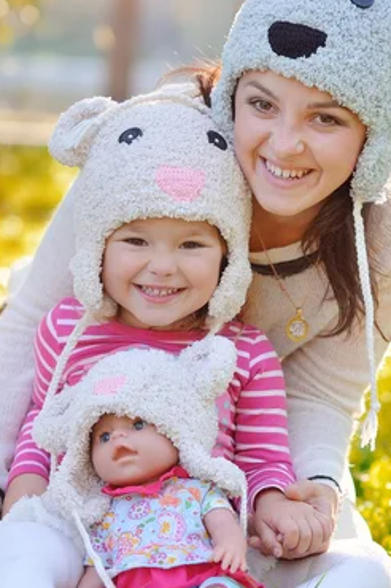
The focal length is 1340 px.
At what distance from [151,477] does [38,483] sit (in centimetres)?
36

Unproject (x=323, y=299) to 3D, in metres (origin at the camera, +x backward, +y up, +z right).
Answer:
(-3.40, -0.01, 0.32)

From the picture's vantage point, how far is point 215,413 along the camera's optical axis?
9.62 ft

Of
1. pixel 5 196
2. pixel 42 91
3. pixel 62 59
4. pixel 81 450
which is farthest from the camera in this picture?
pixel 62 59

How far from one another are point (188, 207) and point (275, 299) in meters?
0.56

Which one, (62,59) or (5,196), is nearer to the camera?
(5,196)

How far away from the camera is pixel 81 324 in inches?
121

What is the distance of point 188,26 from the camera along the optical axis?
49.7 meters

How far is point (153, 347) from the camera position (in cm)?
305

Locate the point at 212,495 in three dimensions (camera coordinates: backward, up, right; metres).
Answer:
(-2.84, -0.43, 0.04)

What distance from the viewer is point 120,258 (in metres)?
2.97

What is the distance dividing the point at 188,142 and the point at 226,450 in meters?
0.70

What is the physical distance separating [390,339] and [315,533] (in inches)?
30.5

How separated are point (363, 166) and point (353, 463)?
1.58 meters

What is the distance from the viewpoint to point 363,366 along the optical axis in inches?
137

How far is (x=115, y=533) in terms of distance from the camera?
282cm

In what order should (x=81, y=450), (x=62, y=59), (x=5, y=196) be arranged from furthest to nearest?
(x=62, y=59) → (x=5, y=196) → (x=81, y=450)

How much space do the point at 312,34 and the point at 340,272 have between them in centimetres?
63

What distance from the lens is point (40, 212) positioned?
10499 millimetres

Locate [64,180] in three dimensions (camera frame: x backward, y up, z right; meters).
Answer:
(-12.53, 1.05, -1.22)

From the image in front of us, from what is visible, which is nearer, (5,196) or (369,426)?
(369,426)

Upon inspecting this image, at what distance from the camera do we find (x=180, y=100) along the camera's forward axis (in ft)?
10.4

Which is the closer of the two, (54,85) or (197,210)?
(197,210)
